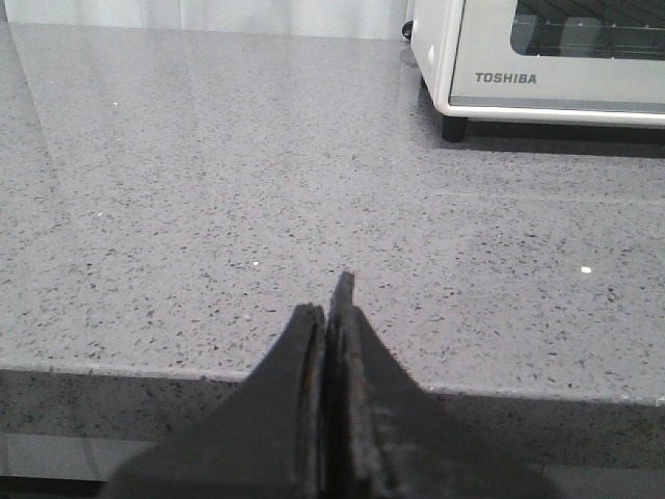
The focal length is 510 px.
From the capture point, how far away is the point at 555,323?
21.2 centimetres

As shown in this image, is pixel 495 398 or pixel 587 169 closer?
pixel 495 398

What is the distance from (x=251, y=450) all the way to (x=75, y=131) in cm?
38.5

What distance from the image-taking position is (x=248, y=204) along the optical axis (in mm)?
294

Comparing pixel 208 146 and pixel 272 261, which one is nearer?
pixel 272 261

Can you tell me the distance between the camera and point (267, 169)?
1.101ft

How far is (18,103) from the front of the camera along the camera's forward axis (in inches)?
17.31

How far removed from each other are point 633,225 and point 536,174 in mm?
72

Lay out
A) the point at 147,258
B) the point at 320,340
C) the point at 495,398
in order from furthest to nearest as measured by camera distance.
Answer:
the point at 147,258 > the point at 495,398 > the point at 320,340

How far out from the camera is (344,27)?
0.719 meters

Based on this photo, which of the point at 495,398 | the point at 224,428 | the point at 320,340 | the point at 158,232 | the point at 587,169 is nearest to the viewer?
the point at 224,428

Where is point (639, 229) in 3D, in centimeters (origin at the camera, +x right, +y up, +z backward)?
(16.7, -0.2, -28.0)

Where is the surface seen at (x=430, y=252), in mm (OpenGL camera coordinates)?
(49, -13, -256)

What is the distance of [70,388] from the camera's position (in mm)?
187

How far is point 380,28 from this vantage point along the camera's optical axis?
718 mm

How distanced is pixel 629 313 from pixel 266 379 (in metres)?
0.193

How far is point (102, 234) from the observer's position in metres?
0.263

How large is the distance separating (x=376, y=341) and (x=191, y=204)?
0.216 meters

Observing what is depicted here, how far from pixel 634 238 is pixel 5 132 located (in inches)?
16.64

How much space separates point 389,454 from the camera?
62mm

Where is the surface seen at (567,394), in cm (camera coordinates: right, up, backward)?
(8.2, -5.9, -18.0)

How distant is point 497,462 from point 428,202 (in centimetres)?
24.7

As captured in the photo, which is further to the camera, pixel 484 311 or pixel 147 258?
pixel 147 258
